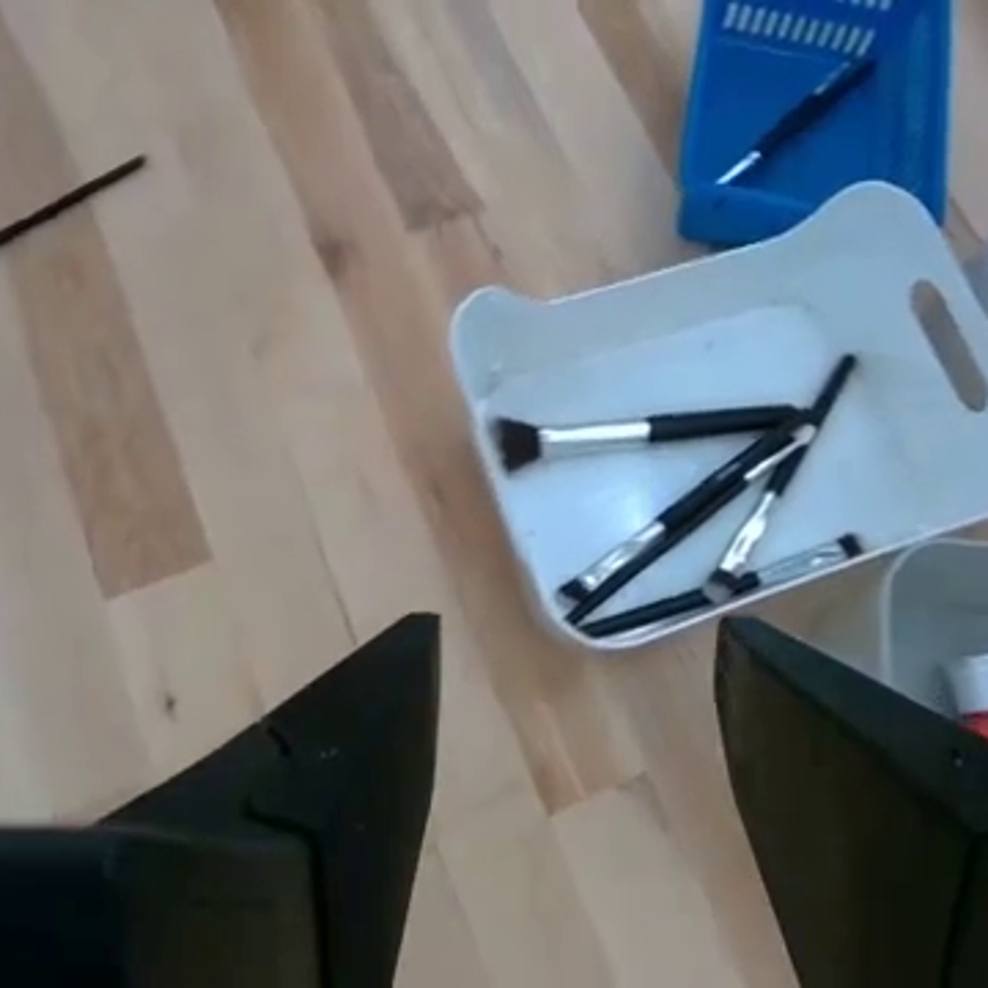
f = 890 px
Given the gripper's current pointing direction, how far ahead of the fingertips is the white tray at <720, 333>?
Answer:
0.315 m
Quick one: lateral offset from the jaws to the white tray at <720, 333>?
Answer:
right by 0.091 m
